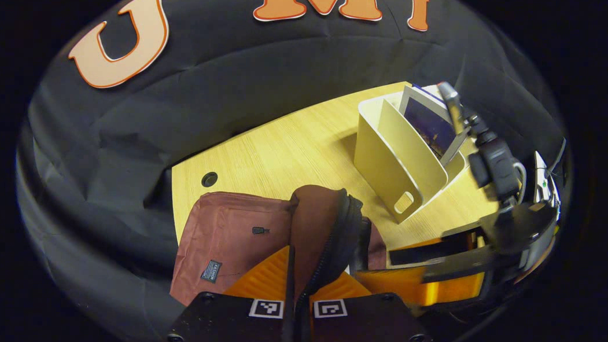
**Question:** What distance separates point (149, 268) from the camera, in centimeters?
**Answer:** Approx. 33.3 cm

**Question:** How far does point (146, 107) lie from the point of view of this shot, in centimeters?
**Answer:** Approx. 31.2 cm

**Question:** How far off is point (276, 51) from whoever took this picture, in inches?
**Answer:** Approx. 14.0 in

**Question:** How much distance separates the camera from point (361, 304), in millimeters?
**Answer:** Approx. 60 mm

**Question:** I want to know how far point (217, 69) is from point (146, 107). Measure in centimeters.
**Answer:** Approx. 21.3 cm

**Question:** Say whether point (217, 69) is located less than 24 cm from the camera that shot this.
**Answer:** Nope

